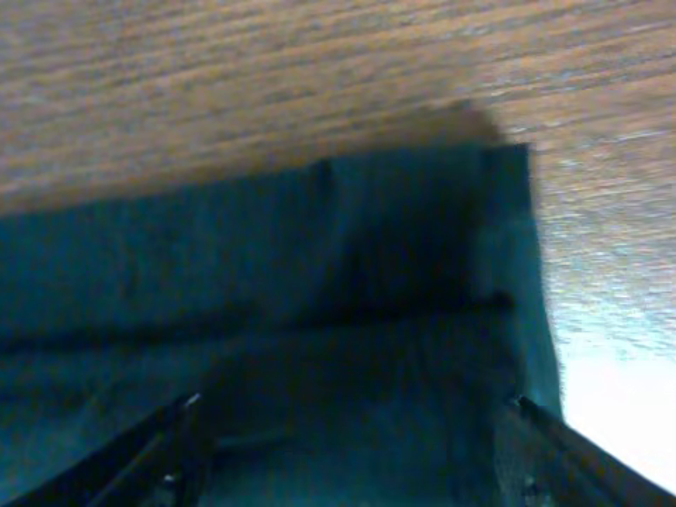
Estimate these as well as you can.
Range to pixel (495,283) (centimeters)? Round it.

10 cm

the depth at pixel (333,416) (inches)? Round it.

4 in

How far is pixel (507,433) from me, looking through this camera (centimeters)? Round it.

9 cm

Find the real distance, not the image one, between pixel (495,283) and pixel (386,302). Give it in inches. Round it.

1 in

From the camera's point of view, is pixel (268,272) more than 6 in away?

nope

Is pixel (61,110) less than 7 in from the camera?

yep

